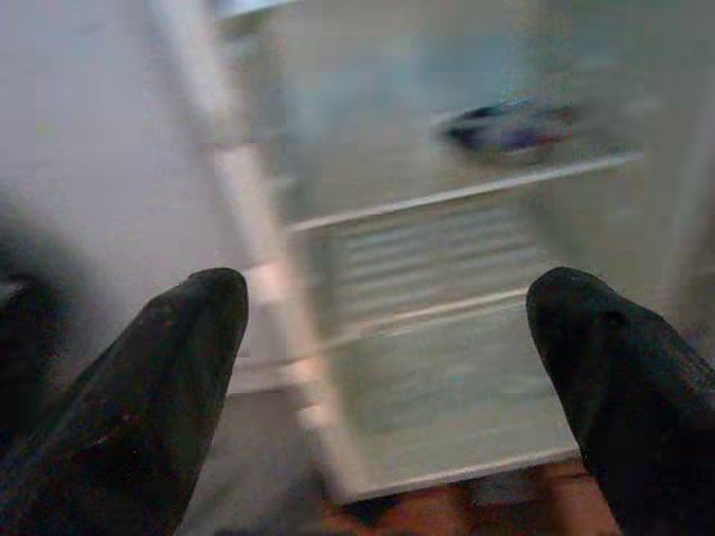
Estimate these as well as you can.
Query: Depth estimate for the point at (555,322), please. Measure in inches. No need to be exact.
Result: 4
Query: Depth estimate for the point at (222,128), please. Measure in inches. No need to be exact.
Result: 12
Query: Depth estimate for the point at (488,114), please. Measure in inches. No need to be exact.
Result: 21
